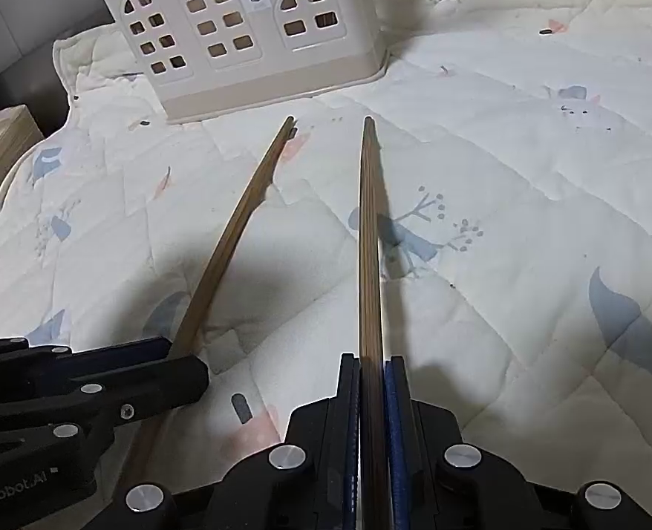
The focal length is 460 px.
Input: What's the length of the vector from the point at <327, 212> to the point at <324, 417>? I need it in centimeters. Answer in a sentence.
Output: The 3D distance between the point at <327, 212> and the point at <324, 417> comes to 12.9 centimeters.
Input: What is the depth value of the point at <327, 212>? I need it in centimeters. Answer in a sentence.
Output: From the viewpoint of this photo, the point at <327, 212> is 21.2 centimeters away.
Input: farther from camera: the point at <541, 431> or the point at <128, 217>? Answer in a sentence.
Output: Of the point at <541, 431> and the point at <128, 217>, the more remote from the camera is the point at <128, 217>.
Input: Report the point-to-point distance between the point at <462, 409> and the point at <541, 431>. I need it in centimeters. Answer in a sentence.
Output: The point at <462, 409> and the point at <541, 431> are 2.5 centimeters apart.
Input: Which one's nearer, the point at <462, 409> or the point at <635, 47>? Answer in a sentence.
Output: Checking the point at <462, 409> against the point at <635, 47>, the one with less depth is the point at <462, 409>.
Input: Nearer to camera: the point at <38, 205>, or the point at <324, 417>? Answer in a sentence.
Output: The point at <38, 205> and the point at <324, 417> differ in depth, and the closer of them is the point at <324, 417>.
